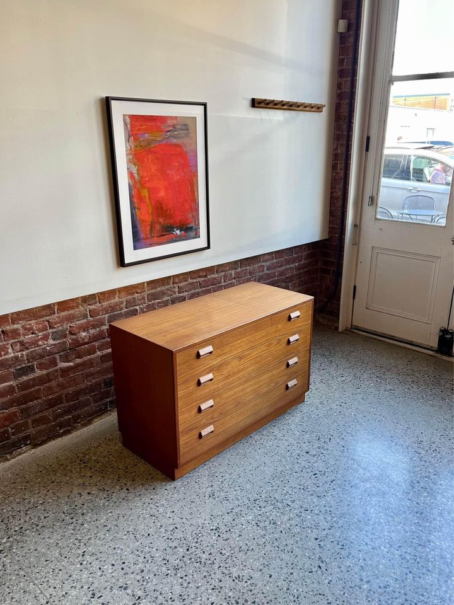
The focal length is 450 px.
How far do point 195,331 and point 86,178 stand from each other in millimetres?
964

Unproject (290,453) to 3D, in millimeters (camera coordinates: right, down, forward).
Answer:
(349, 833, 2494)

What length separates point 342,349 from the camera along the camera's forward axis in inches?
147

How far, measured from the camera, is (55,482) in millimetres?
2270

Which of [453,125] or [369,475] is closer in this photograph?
[369,475]

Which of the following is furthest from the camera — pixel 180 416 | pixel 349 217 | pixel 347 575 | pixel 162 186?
pixel 349 217

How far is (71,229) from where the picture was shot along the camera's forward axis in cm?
233

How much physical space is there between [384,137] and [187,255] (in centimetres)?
189

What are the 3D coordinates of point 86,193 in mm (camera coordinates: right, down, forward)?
(-728, -562, 2338)

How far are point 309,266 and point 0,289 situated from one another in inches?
104

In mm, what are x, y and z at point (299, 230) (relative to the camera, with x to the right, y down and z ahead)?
(585, -580, 3668)

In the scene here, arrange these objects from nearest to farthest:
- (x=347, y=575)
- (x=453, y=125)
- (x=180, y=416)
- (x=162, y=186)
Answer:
(x=347, y=575) < (x=180, y=416) < (x=162, y=186) < (x=453, y=125)

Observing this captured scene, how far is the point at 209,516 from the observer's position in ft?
6.80

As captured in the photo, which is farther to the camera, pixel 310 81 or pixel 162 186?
pixel 310 81

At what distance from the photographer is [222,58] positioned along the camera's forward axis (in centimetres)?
277

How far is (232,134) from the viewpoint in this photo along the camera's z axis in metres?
2.95

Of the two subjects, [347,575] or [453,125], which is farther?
[453,125]

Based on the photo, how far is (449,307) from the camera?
3506 millimetres

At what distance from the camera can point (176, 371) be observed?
2.08 meters

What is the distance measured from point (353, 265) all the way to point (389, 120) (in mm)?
1189

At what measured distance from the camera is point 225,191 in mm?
3010

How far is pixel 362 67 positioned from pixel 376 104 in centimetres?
29

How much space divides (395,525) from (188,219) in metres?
1.97
